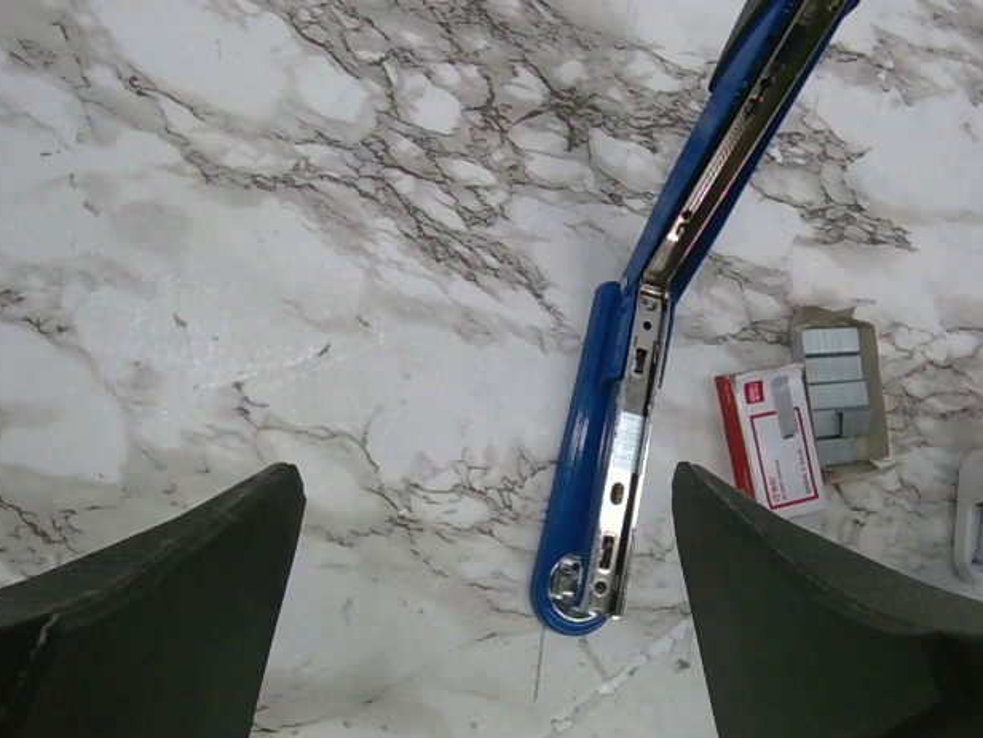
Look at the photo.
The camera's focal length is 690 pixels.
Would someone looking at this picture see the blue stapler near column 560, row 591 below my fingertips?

yes

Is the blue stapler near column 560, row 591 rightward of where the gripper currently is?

yes

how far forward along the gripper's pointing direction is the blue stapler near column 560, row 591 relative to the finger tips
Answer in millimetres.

~39mm

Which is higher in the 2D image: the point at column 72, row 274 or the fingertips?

the point at column 72, row 274

